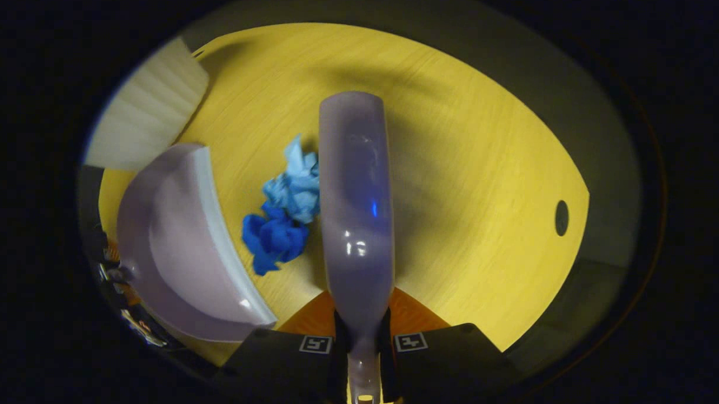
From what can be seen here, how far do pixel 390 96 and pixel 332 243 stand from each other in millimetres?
148

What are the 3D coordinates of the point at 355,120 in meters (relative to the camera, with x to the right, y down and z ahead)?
(-0.002, -0.047, 0.088)

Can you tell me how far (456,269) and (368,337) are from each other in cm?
10.9

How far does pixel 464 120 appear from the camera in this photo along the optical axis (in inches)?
5.76

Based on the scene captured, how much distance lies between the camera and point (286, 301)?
0.140 metres

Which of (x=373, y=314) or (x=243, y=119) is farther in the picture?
(x=243, y=119)

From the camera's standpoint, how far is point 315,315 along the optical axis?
85 mm

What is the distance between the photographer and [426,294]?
0.477 ft

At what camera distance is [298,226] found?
5.08 inches

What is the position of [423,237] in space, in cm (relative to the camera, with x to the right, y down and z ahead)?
(5.3, 3.3, 14.6)

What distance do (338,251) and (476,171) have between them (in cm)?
14.3

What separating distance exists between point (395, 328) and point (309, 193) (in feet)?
0.351

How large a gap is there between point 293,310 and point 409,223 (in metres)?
0.139

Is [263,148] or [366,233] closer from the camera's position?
[366,233]

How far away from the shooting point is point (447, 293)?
146 millimetres

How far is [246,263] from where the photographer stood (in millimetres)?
140

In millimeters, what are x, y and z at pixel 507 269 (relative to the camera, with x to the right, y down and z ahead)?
(169, 84, 152)

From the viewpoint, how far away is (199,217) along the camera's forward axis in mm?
138

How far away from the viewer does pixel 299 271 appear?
0.142 m

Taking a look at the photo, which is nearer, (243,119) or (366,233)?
(366,233)

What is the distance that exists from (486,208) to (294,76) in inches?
9.40
